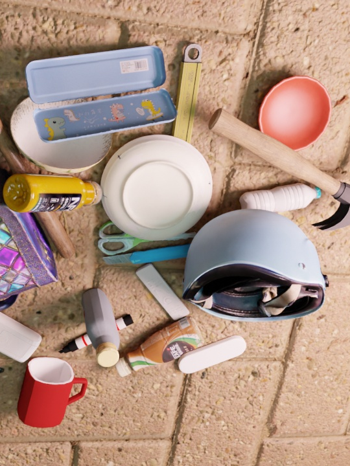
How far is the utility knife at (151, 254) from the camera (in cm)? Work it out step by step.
Opposite edges: (105, 262), (188, 250)
Physical size across the view ≈ 14.5 cm
Size in pixels = √((188 - 105)² + (262 - 250)²) = 84 px
Focal length ≈ 590 px
Depth = focal length · physical size / size in pixels = 590 · 14.5 / 84 = 101.8 cm
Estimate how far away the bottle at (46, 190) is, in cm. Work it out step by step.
Opposite edges: (2, 193), (102, 193)
Physical size across the view ≈ 14.6 cm
Size in pixels = 102 - 2 = 100 px
Depth = focal length · physical size / size in pixels = 590 · 14.6 / 100 = 86.1 cm
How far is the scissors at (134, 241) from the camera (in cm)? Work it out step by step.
Opposite edges: (102, 225), (191, 238)
Physical size across the view ≈ 15.5 cm
Size in pixels = √((191 - 102)² + (238 - 225)²) = 90 px
Depth = focal length · physical size / size in pixels = 590 · 15.5 / 90 = 101.6 cm
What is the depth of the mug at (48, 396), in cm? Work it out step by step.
Opposite edges: (52, 357), (52, 427)
Physical size across the view ≈ 12.6 cm
Size in pixels = 427 - 357 = 70 px
Depth = focal length · physical size / size in pixels = 590 · 12.6 / 70 = 106.2 cm
